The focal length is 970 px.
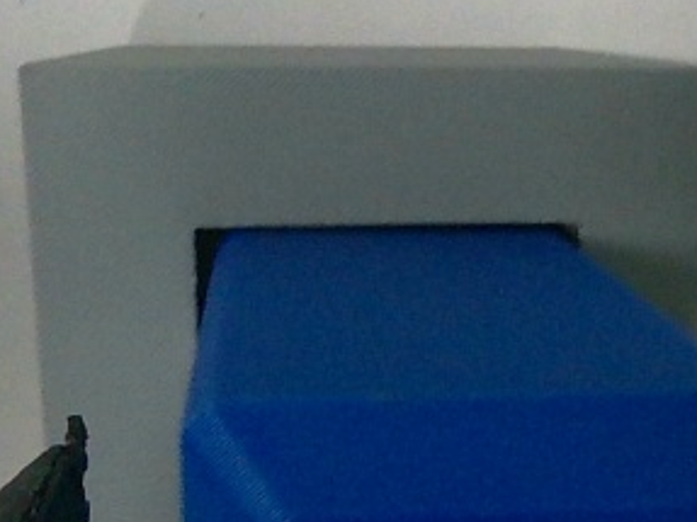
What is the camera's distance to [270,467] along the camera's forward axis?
71 millimetres

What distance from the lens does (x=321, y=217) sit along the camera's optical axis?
126mm

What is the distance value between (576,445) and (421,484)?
1.2 cm

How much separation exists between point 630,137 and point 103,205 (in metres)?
0.069

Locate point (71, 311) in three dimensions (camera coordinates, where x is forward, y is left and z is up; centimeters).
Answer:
(12.5, 3.5, -0.7)

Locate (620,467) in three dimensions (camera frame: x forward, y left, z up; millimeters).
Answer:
(73, -21, -16)

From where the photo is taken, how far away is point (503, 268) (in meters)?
0.112

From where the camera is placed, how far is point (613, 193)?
0.419 ft

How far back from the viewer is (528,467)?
2.84 inches

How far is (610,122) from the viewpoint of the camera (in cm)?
12.5

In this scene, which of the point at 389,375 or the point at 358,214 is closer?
the point at 389,375

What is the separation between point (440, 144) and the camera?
0.125 metres

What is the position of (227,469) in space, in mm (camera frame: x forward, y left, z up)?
(73, 9, -16)

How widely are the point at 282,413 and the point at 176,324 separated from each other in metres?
0.056

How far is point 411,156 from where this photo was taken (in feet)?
0.409

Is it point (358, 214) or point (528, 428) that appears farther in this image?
point (358, 214)

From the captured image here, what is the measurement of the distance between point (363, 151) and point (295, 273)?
22 mm

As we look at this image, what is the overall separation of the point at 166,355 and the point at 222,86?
3.6cm

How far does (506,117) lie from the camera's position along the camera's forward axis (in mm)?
124

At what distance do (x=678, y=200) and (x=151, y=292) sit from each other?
0.071 m
